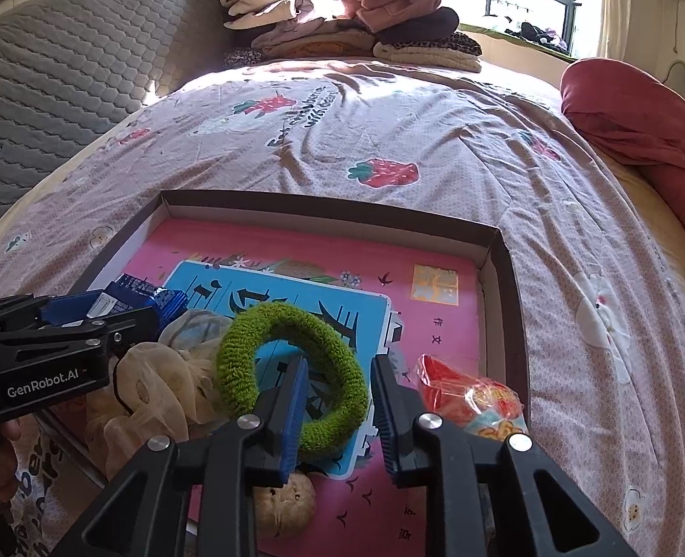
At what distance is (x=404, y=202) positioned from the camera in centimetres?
26.7

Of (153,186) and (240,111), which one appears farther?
(240,111)

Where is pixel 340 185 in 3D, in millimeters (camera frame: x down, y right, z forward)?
(-91, -2, 286)

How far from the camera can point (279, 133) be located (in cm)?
36.3

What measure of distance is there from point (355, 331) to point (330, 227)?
0.09m

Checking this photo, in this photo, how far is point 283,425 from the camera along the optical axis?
0.07m

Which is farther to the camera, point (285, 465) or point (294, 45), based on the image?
point (294, 45)

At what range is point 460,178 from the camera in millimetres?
289

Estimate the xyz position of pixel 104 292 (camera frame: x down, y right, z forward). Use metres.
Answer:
(0.009, -0.169, 0.164)

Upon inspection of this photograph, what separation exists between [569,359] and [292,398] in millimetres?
180

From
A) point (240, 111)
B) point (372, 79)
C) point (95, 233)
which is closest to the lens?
point (95, 233)

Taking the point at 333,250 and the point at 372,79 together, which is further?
the point at 372,79

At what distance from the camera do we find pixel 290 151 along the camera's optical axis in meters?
0.32

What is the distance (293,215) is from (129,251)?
155 millimetres

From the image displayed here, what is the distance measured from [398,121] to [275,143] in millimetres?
176

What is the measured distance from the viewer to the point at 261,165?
12.26 inches

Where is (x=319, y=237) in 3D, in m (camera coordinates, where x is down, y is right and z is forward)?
(-0.031, -0.017, 0.229)

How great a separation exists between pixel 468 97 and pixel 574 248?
16.43 inches

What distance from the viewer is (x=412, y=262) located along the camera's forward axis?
209 mm

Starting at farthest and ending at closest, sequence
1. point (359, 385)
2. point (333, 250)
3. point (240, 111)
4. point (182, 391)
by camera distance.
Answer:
point (240, 111) > point (333, 250) > point (359, 385) > point (182, 391)

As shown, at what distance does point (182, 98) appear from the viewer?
1.821ft

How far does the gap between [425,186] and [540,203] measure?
129mm

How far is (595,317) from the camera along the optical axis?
16.2 centimetres
